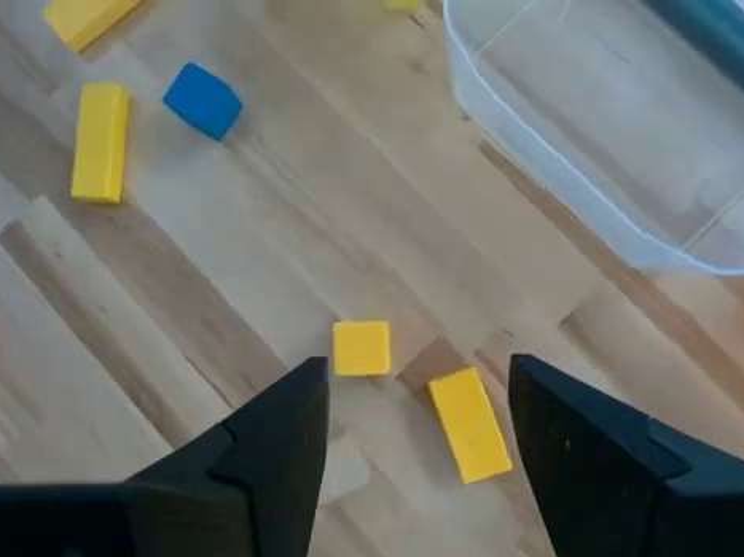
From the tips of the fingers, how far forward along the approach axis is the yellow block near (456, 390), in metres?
0.161

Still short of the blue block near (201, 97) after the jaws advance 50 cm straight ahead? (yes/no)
no

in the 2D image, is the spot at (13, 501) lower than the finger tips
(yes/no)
yes

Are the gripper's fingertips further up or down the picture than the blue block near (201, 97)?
down

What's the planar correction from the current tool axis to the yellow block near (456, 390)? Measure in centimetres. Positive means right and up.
[3.4, -10.4]

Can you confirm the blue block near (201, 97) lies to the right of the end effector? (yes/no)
no

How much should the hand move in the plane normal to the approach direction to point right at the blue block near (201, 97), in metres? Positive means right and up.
[-0.117, 0.054]

